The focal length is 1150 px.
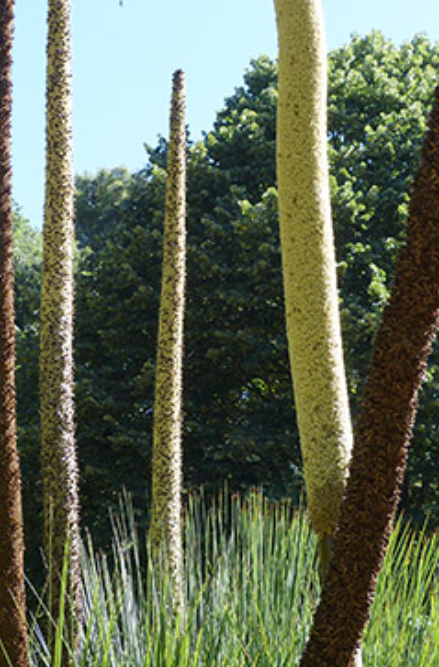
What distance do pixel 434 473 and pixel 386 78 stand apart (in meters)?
6.52

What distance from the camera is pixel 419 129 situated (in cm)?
1828

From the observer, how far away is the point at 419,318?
8.46 feet

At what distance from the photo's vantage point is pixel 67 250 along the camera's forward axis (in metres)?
5.08

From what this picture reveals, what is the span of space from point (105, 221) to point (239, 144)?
67.4 feet

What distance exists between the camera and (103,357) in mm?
18640

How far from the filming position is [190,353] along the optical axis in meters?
17.9

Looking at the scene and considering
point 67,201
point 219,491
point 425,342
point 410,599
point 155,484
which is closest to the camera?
point 425,342

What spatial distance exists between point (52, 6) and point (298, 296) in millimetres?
2240

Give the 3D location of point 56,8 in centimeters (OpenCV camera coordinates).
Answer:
(-76, -151, 529)

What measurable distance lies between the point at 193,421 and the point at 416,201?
14951mm

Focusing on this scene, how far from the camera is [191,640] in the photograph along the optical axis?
3.73m

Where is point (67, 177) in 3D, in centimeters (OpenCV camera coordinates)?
(-69, -71, 520)

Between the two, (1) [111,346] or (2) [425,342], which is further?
(1) [111,346]

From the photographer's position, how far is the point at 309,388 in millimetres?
3940

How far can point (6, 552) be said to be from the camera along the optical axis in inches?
119

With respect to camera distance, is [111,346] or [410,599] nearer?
[410,599]

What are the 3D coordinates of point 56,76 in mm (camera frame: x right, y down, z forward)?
(-766, -1204, 5352)

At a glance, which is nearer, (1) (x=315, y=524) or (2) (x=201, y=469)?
(1) (x=315, y=524)

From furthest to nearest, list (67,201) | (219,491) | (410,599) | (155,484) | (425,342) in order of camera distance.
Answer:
(219,491) > (155,484) > (67,201) > (410,599) > (425,342)

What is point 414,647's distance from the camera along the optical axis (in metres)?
3.64

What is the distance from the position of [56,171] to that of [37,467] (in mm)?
14207

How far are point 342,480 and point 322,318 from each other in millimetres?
572
